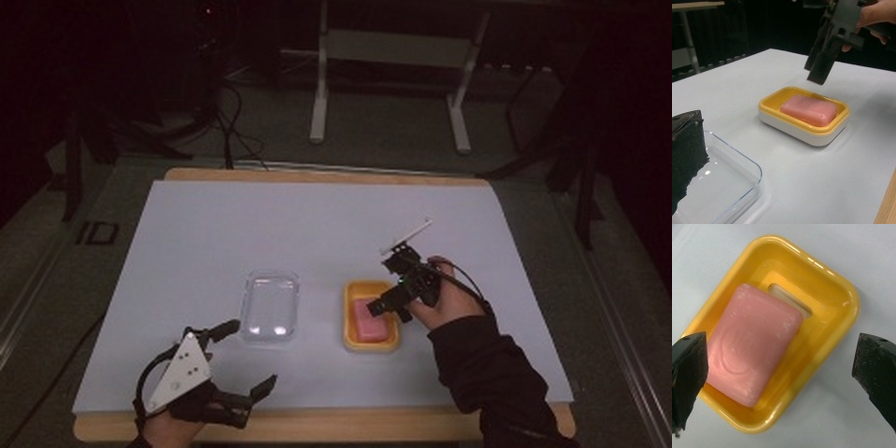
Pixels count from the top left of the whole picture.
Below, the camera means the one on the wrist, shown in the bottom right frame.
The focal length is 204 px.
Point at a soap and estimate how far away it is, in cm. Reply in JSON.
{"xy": [751, 350], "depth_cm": 13.7}
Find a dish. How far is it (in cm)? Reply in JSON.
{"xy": [831, 315], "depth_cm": 15.6}
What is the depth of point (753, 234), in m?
0.18
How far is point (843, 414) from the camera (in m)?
0.17
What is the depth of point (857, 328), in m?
0.17
